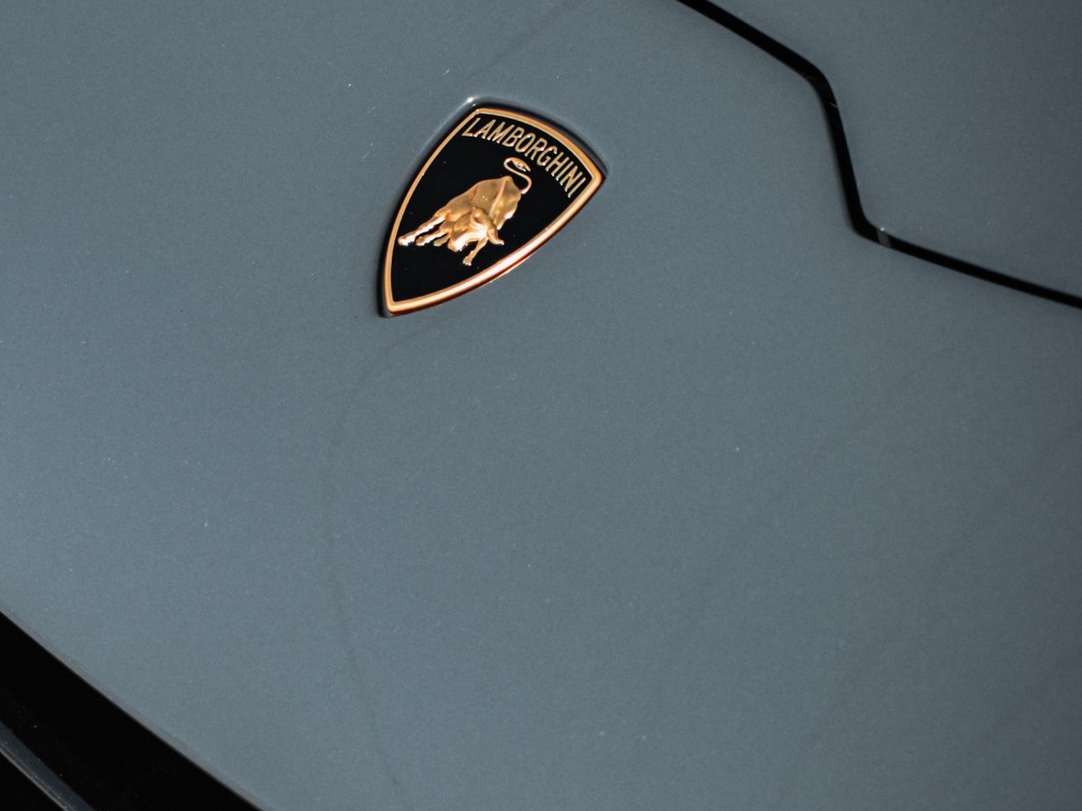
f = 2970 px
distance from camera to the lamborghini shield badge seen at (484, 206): 100 centimeters
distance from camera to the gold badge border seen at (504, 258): 99 centimeters
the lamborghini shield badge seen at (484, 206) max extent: 8 centimeters
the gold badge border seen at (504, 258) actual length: 8 centimeters
